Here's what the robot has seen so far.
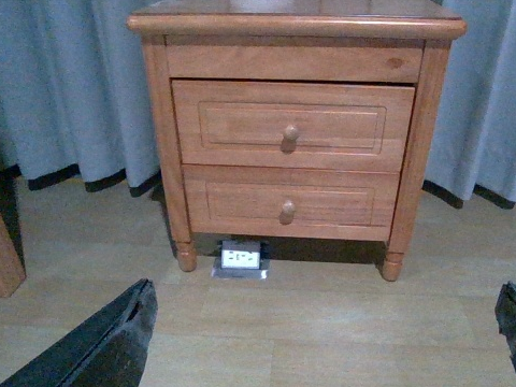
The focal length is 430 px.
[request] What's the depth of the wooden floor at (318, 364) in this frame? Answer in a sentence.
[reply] Relative to the camera, the wooden floor at (318, 364) sits at a depth of 68.0 centimeters.
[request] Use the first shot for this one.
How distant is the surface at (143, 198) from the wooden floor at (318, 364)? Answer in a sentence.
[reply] Taking depth into account, the wooden floor at (318, 364) and the surface at (143, 198) are 67.9 centimeters apart.
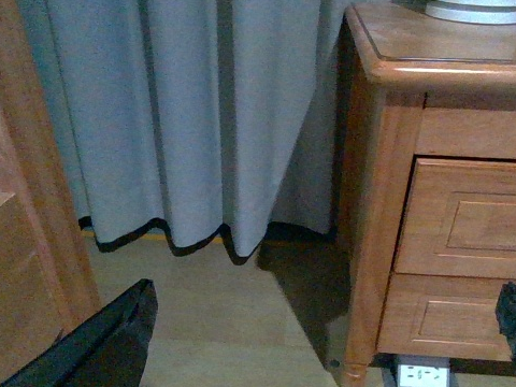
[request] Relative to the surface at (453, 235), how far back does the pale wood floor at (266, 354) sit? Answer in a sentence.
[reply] The depth of the pale wood floor at (266, 354) exceeds that of the surface at (453, 235) by 25.6 centimeters.
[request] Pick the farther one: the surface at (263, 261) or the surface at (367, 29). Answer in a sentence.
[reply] Between the surface at (263, 261) and the surface at (367, 29), the greater distance from the camera belongs to the surface at (263, 261).
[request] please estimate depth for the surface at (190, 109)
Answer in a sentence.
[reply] The surface at (190, 109) is at a depth of 75.5 centimeters.
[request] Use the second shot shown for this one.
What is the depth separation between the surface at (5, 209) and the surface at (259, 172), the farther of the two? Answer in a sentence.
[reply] The depth gap between the surface at (5, 209) and the farther surface at (259, 172) is 40.1 centimeters.
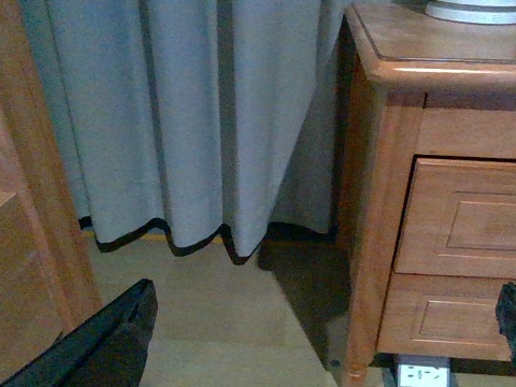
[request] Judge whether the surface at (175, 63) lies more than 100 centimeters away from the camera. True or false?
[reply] False.
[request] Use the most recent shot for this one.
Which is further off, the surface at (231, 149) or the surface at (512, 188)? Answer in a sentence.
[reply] Given the surface at (231, 149) and the surface at (512, 188), the farther one from the lens is the surface at (231, 149).
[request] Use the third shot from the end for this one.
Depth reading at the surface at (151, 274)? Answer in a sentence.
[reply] The surface at (151, 274) is at a depth of 89.1 centimeters.
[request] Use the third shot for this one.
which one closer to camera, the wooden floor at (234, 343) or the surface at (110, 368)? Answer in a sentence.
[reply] Looking at the wooden floor at (234, 343) and the surface at (110, 368), the camera sits closer to the surface at (110, 368).
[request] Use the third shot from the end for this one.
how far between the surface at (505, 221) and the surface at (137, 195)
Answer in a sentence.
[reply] Taking depth into account, the surface at (505, 221) and the surface at (137, 195) are 94.5 centimeters apart.
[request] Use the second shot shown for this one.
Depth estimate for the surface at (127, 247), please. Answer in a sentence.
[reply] The surface at (127, 247) appears at a camera distance of 96.9 centimeters.
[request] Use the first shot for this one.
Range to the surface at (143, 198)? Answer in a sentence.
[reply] The distance from the camera to the surface at (143, 198) is 116.0 centimeters.
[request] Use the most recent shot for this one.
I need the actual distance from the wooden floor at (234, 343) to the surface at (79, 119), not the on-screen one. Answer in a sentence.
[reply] As the crow flies, the wooden floor at (234, 343) to the surface at (79, 119) is 47.2 centimeters.
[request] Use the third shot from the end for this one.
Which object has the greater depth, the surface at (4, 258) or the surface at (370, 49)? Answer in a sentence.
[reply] Of the surface at (4, 258) and the surface at (370, 49), the one farther from the camera is the surface at (4, 258).
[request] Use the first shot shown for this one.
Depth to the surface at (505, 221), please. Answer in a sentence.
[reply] The scene depth at the surface at (505, 221) is 100.4 centimeters.
